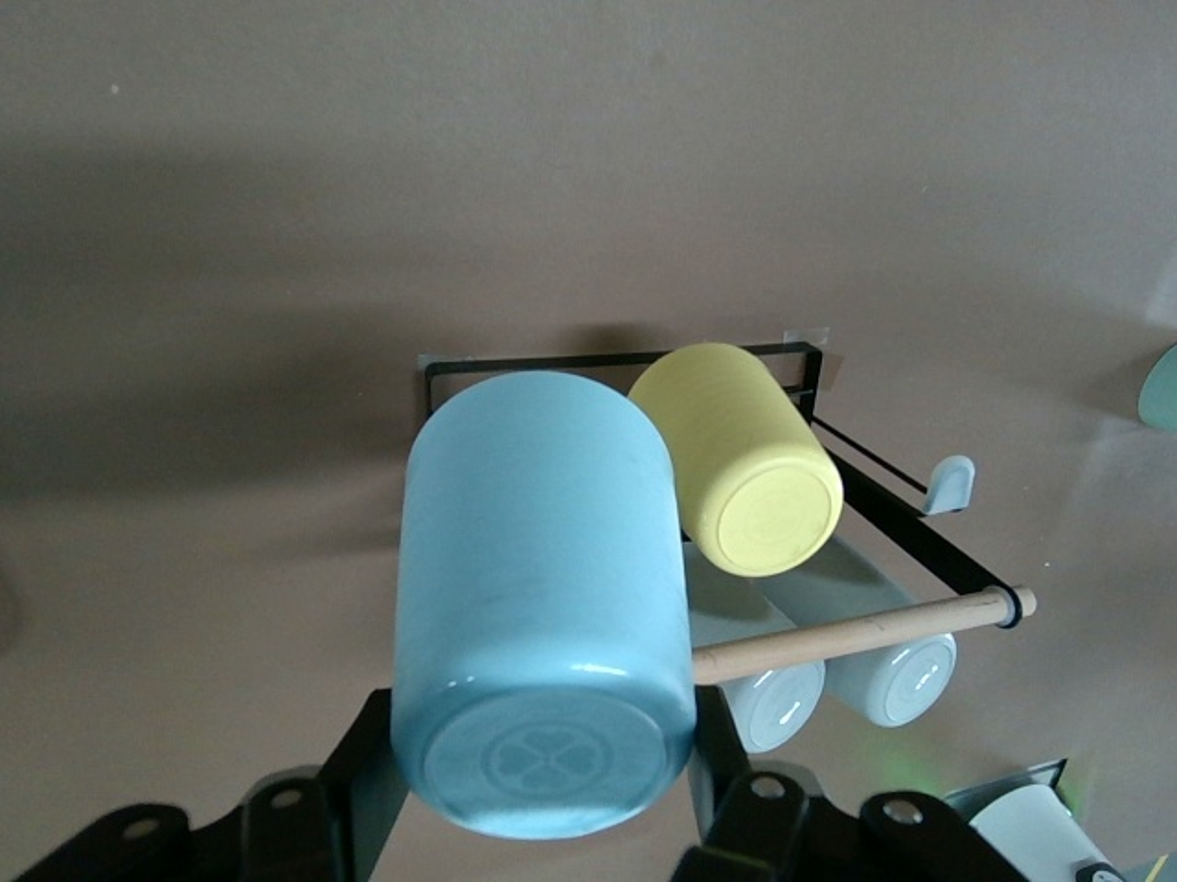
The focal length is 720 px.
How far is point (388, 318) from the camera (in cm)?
34.5
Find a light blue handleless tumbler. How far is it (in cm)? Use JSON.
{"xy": [545, 693], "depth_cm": 11.6}
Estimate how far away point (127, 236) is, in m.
0.295
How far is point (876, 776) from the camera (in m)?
0.670
